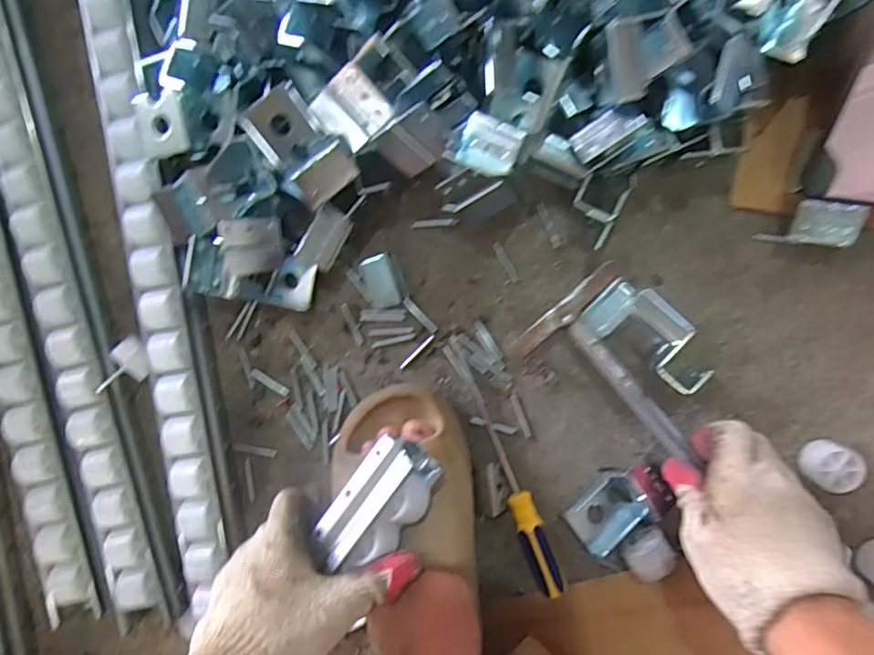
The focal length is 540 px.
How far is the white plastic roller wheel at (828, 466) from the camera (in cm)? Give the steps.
Edge pixels: (798, 467), (867, 467)
Physical size across the line of sight ≈ 5.4 cm
Size in pixels = 867 - 798 = 69 px
Distance = focal length * physical size / size in pixels = 540 * 5.4 / 69 = 42.3 cm
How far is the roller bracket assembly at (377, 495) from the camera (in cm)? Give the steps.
Edge pixels: (420, 445), (327, 573)
Physical size across the line of sight ≈ 11.2 cm
Size in pixels = sqrt((420 - 327)^2 + (573 - 445)^2) = 158 px
Distance = focal length * physical size / size in pixels = 540 * 11.2 / 158 = 38.3 cm
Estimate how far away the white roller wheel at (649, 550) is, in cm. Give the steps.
Edge pixels: (636, 532), (664, 577)
Physical size across the line of sight ≈ 4.3 cm
Size in pixels = sqrt((664 - 636)^2 + (577 - 532)^2) = 53 px
Distance = focal length * physical size / size in pixels = 540 * 4.3 / 53 = 43.8 cm
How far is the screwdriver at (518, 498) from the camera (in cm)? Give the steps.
Edge pixels: (475, 380), (550, 597)
Physical size across the line of sight ≈ 18.9 cm
Size in pixels = sqrt((550 - 475)^2 + (597 - 380)^2) = 230 px
Distance = focal length * physical size / size in pixels = 540 * 18.9 / 230 = 44.4 cm
